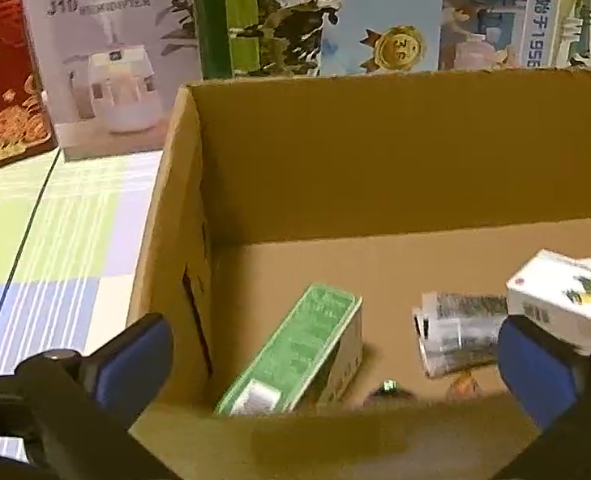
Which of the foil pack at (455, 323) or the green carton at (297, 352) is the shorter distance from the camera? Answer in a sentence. Between the foil pack at (455, 323) and the green carton at (297, 352), the one more in the foreground is the green carton.
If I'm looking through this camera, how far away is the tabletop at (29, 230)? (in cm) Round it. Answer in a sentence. Relative to the camera, the tabletop at (29, 230) sits at a depth of 45 centimeters.
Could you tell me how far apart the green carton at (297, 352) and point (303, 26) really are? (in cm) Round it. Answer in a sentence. The straight-line distance between the green carton at (297, 352) and point (303, 26) is 28 centimeters.
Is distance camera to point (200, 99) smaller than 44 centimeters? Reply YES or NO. YES
